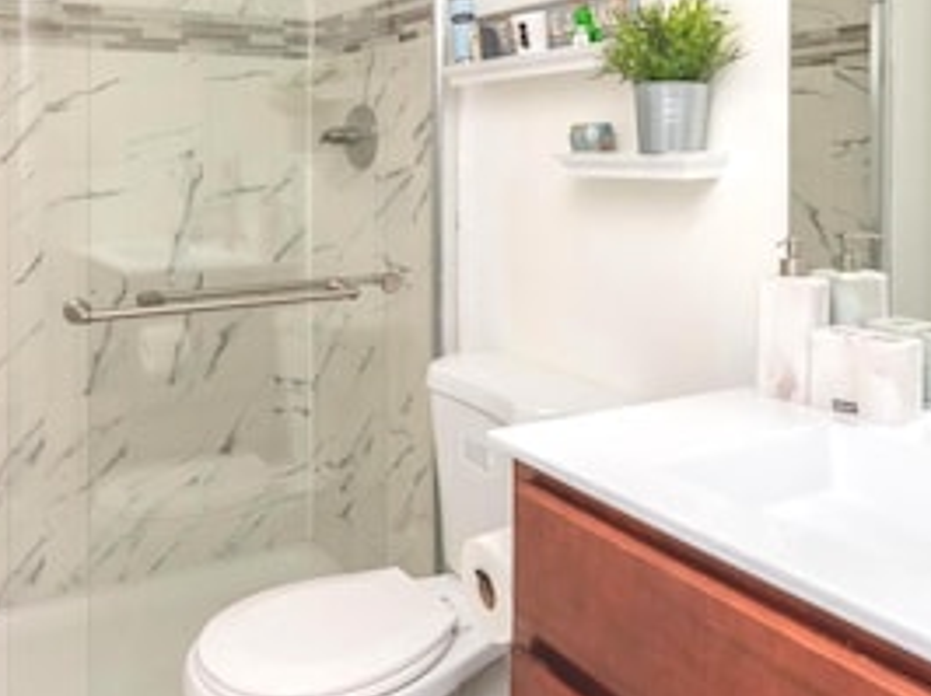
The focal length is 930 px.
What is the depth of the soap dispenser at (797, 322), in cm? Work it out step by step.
Edge pixels: (788, 242), (762, 394)
True size ~ 21.0 cm
Size in pixels = sqrt((788 - 762)**2 + (394 - 242)**2) = 154 px
Distance from the camera = focal length * true size / size in pixels = 930 * 21.0 / 154 = 126.8 cm
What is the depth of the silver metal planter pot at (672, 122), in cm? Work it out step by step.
Edge pixels: (634, 118), (710, 118)
True size ~ 11.9 cm
Size in pixels = 710 - 634 = 76 px
Distance from the camera = focal length * true size / size in pixels = 930 * 11.9 / 76 = 145.6 cm
